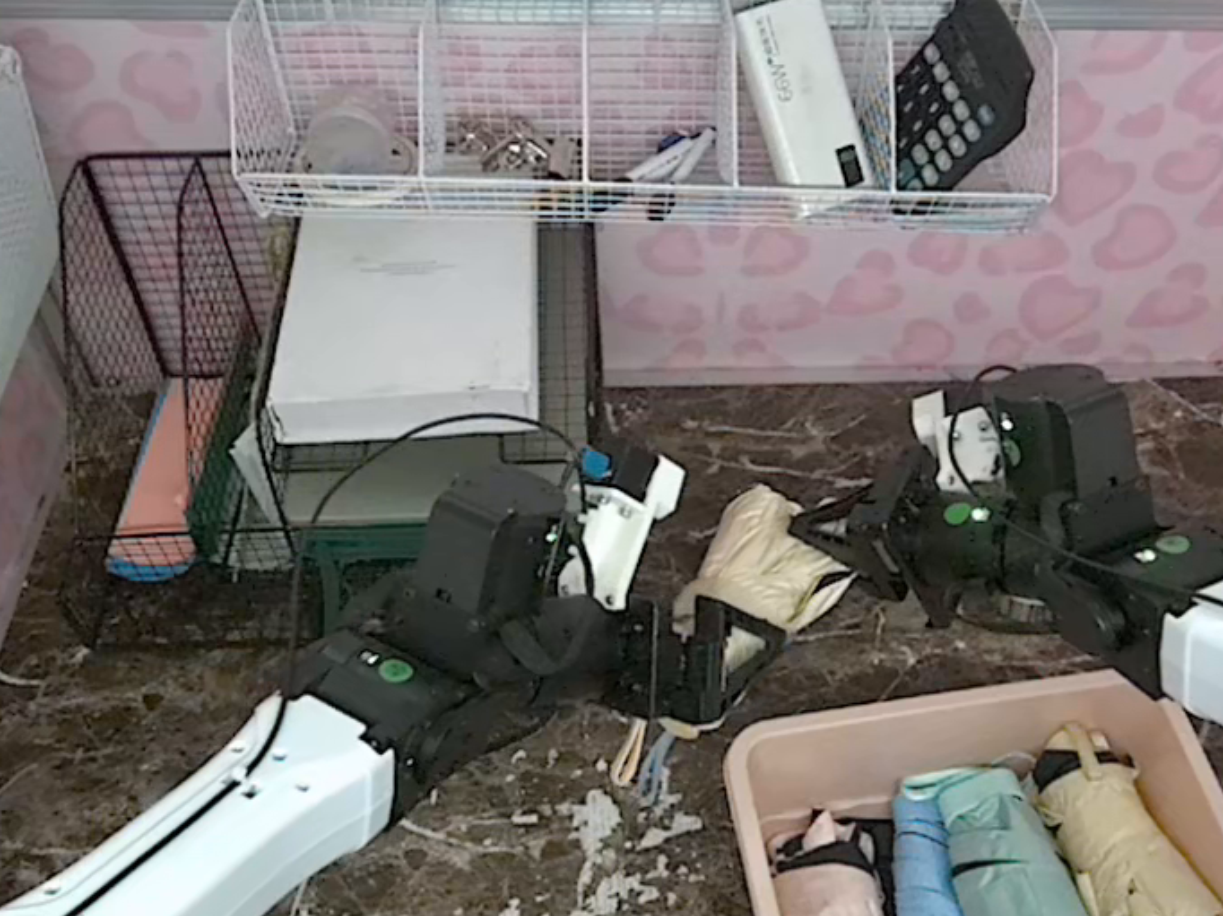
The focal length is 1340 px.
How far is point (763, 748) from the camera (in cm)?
83.3
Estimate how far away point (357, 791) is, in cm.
55.4
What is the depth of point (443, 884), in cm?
92.6
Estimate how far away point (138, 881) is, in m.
0.487
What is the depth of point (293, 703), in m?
0.578
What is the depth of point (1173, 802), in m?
0.855
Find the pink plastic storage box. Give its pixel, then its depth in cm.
(974, 872), 82.3 cm
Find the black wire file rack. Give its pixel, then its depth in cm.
(216, 479), 107.8 cm
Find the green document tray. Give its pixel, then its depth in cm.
(390, 501), 63.3 cm
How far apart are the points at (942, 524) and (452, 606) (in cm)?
28.6
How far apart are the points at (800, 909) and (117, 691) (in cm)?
55.0
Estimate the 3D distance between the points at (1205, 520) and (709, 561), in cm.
52.3
